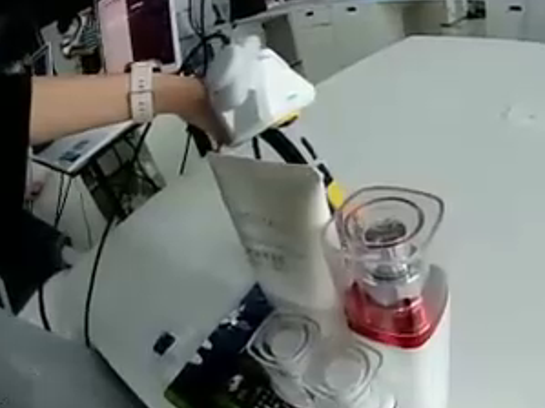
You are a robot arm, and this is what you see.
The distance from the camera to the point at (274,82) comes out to 28.1 cm.
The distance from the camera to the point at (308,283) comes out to 15.0 cm.
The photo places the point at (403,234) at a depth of 12.1 cm.
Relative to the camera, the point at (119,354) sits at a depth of 34.5 cm.
